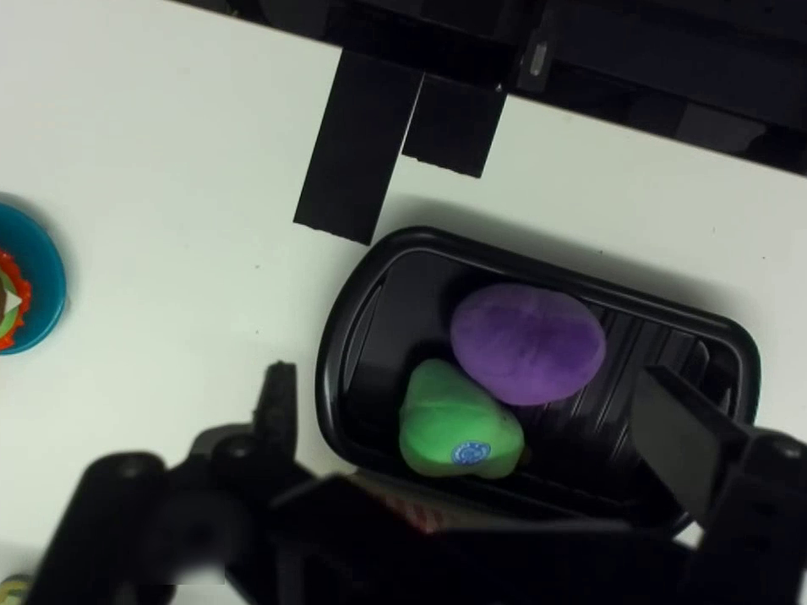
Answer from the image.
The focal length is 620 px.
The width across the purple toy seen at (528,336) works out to 3.2 inches.
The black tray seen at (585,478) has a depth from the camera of 15.9 inches.
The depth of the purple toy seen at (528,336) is 12.9 inches.
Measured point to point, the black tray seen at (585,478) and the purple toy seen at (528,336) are 5.4 inches apart.
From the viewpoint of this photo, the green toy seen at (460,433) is 13.3 inches away.
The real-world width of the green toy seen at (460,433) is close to 2.6 inches.
